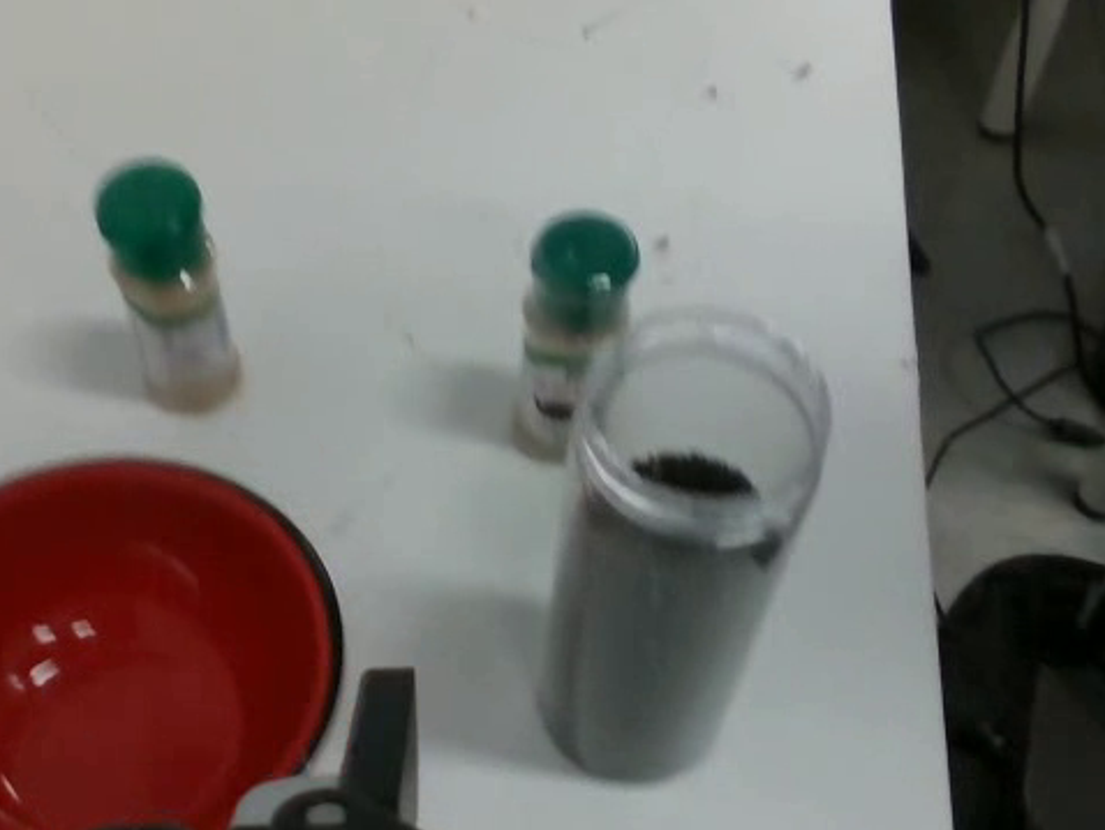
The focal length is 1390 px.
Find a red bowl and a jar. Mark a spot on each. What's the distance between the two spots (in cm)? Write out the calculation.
Red bowl: at (102, 646), depth: about 48.9 cm
Jar: at (149, 209), depth: about 47.3 cm
Gap in the image plane: about 15.0 cm
Depth gap = 48.9 - 47.3 = 1.6 cm
Straight-line distance = sqrt(gap in the image plane^2 + depth gap^2) = sqrt(15.0^2 + 1.6^2) = 15.1 cm
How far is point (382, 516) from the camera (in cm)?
53.2
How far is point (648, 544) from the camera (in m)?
0.35
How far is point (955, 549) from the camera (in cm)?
115.5
